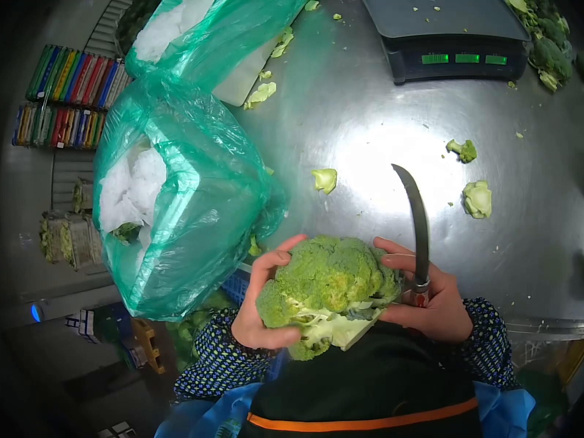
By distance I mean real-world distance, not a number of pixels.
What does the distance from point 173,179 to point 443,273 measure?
39.5 cm

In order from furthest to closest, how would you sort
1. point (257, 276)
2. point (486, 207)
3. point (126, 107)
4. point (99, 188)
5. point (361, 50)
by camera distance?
point (99, 188) > point (126, 107) > point (361, 50) > point (486, 207) > point (257, 276)

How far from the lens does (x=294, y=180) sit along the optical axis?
49.8 centimetres

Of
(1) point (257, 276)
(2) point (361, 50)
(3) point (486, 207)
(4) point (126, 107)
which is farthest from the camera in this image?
(4) point (126, 107)

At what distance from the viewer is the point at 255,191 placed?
455 mm

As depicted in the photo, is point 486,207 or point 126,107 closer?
point 486,207

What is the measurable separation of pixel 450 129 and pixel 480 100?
0.115m

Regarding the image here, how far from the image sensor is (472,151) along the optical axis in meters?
0.295

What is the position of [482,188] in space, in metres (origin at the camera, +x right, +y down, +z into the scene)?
(0.343, -0.053, 0.292)

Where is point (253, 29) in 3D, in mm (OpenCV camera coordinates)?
(-90, -448, 381)

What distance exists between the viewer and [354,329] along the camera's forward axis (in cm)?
17.2

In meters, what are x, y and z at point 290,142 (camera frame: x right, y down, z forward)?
(-0.004, -0.178, 0.501)

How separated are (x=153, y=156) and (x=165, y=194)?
4.46 inches

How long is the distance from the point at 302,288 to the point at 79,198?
373.6cm

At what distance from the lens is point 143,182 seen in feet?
1.290

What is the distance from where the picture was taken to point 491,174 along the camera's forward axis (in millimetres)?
300

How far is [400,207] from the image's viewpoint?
1.293ft

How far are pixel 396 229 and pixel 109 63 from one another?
3.182m

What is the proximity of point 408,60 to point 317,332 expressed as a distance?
1.504 feet

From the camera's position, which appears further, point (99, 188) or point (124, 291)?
point (99, 188)

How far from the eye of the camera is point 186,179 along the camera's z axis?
0.323 metres

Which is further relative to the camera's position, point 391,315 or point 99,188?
point 99,188

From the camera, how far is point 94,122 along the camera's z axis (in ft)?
5.514
